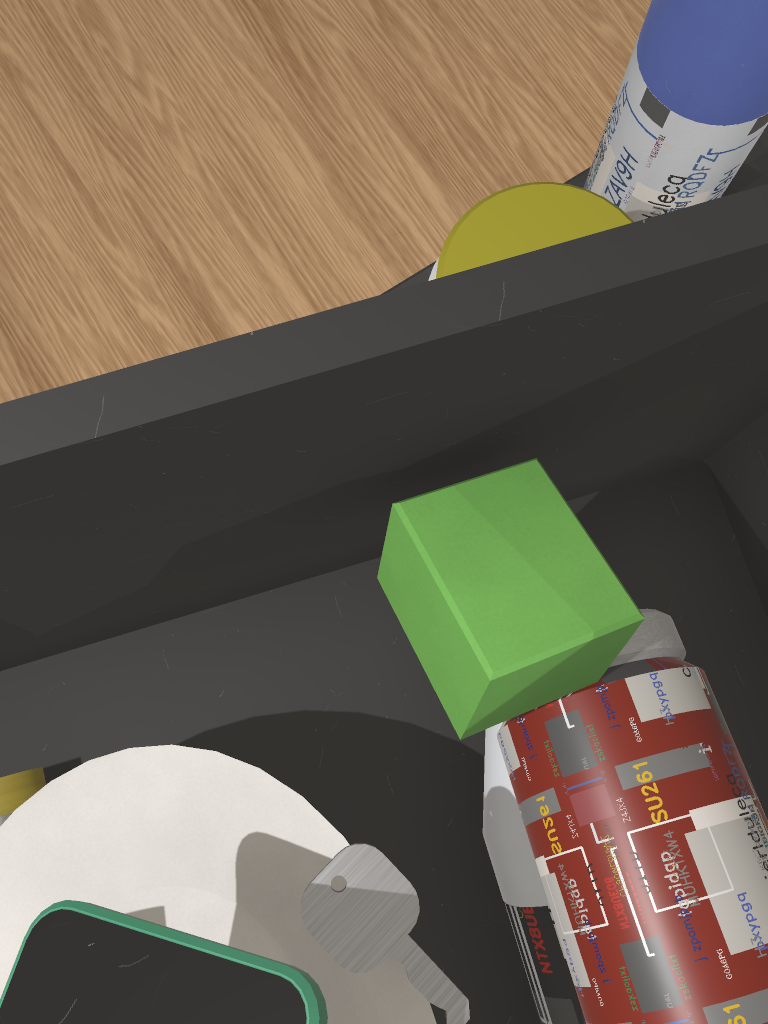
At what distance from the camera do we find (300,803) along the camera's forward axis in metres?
0.249

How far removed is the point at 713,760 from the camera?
23.6cm

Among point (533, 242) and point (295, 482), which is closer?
point (295, 482)

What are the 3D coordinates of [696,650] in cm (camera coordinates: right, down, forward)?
(12.6, 5.6, 35.7)

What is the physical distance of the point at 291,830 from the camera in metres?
0.251

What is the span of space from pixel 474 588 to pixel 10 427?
0.357ft

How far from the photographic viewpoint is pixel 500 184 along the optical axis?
1315mm

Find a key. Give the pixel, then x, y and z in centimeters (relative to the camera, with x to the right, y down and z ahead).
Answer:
[375,924], at (-0.2, 10.3, 22.0)

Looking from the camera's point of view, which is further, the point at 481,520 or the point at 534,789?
the point at 534,789

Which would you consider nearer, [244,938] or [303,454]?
[303,454]

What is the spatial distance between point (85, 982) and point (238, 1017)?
35 millimetres

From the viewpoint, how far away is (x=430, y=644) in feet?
0.750

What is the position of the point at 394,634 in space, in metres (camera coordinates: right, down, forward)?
(0.004, 0.050, 0.360)

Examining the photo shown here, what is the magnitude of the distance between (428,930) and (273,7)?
1.428 m

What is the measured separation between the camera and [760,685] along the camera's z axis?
1.160ft

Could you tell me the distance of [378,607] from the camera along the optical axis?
36.2cm

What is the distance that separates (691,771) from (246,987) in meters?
0.125

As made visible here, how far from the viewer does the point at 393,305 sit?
6.16 inches
